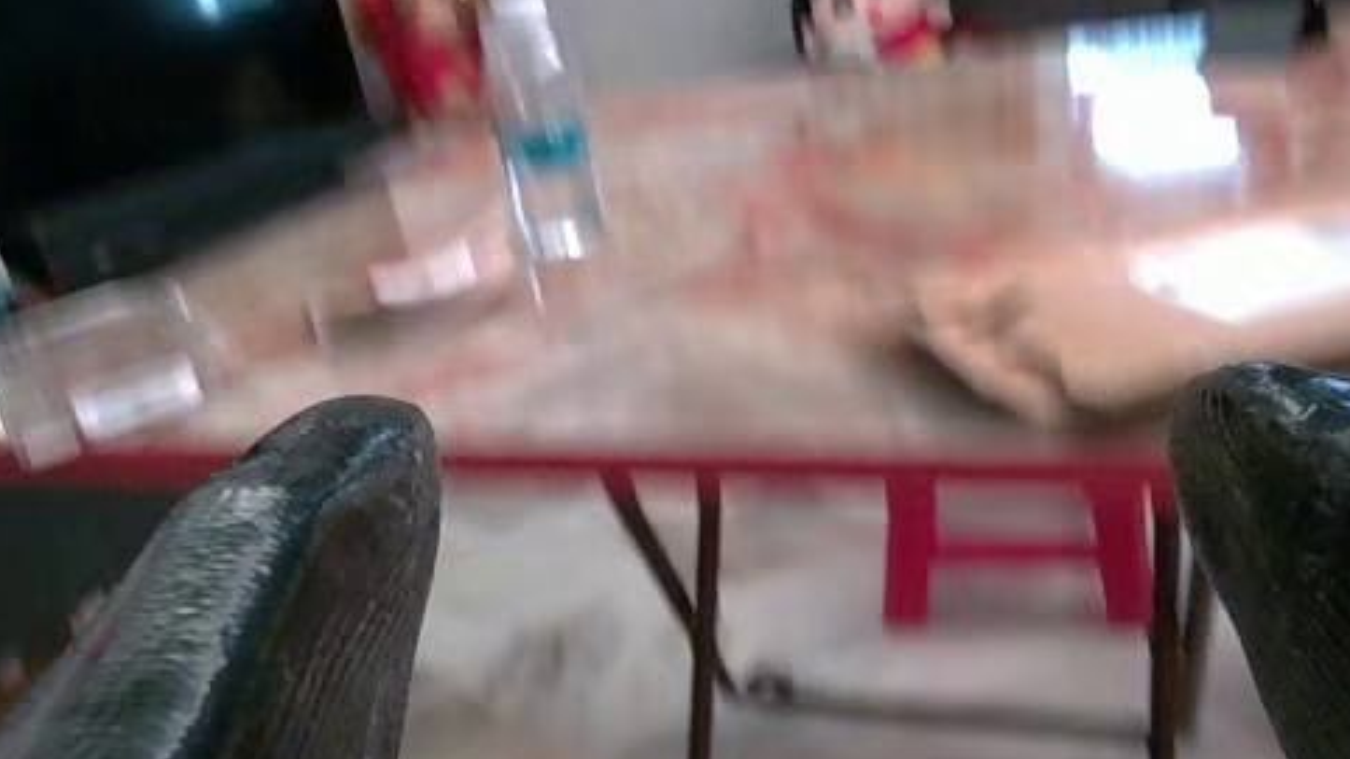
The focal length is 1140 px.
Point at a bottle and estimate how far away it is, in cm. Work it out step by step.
Position in the image: (539, 102)
Opposite edges: (498, 124), (583, 109)
Apparent size = sqrt((583 - 498)^2 + (124 - 109)^2) = 86 px
Real size: about 4.9 cm
Distance from the camera = focal length * real size / apparent size = 1140 * 4.9 / 86 = 65.0 cm
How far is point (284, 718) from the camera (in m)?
0.063
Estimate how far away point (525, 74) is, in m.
0.624
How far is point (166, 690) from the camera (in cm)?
5.7
